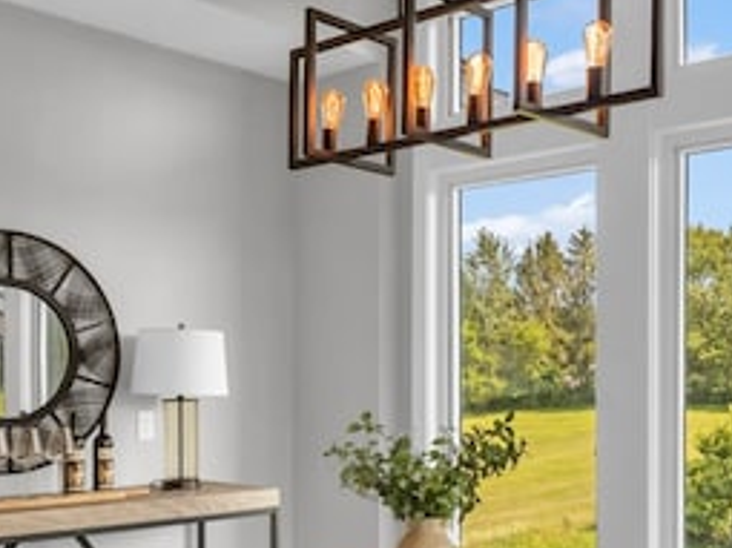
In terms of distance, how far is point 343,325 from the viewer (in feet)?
15.9

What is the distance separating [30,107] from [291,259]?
1.27m

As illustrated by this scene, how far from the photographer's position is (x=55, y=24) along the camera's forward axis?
173 inches

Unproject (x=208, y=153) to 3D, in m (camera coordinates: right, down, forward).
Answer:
(-0.63, -0.48, 4.83)

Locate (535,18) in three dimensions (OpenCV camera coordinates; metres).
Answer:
(0.66, -0.98, 4.46)

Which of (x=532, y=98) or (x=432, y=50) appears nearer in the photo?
(x=532, y=98)

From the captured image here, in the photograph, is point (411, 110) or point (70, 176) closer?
point (411, 110)

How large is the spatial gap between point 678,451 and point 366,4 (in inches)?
85.2

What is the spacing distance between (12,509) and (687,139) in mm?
2527

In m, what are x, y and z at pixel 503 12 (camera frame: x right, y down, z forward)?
(0.55, -1.01, 4.53)

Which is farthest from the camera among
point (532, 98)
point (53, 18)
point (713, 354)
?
point (53, 18)

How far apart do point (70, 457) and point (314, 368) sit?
3.98 ft

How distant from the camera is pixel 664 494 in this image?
3771 millimetres

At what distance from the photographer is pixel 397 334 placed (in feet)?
15.5

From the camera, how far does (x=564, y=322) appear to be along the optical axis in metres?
4.20

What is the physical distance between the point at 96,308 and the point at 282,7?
51.8 inches

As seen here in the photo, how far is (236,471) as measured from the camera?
4.79 m

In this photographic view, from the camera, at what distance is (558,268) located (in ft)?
13.9

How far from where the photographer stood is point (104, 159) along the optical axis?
449 cm

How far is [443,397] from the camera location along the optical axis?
4.64m

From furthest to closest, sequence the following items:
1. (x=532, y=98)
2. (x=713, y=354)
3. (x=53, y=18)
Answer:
(x=53, y=18), (x=713, y=354), (x=532, y=98)

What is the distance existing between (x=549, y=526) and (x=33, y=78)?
2498 mm

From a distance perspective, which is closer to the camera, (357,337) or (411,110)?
(411,110)
